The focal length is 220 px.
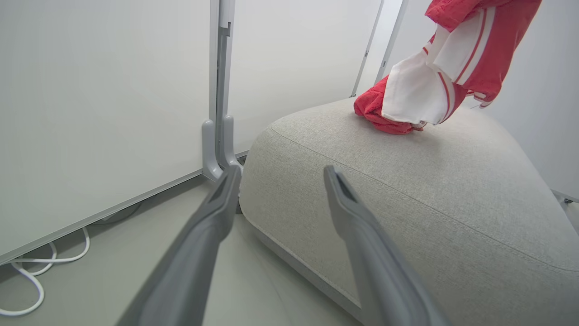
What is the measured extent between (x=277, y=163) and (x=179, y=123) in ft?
1.08

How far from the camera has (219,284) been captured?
48.6 cm

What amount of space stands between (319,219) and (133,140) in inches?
17.62

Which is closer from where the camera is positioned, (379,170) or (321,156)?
(379,170)

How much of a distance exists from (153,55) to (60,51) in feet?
0.50

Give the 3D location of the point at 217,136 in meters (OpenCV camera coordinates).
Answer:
(-0.234, -0.062, 0.719)

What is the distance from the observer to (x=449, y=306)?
0.28 meters

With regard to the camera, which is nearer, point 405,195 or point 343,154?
point 405,195

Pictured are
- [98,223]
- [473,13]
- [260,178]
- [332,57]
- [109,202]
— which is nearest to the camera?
[473,13]

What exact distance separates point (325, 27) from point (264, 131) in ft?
2.29

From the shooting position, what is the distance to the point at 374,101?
408 millimetres

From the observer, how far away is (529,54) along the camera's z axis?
3.122ft

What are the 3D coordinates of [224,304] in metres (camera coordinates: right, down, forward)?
(-0.136, 0.309, 0.454)

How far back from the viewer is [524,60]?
0.97 metres

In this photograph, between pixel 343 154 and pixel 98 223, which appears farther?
pixel 98 223

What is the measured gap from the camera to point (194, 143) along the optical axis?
0.64 meters

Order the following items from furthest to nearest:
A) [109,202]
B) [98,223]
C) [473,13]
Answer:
[98,223] → [109,202] → [473,13]

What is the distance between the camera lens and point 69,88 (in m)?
0.37

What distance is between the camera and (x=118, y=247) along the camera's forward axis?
0.51 metres

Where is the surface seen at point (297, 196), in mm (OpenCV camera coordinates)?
(13, 71, 391)

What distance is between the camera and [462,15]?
0.27 metres

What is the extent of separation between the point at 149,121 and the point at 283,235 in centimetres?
40.1

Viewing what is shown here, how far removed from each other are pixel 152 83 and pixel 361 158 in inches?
18.30
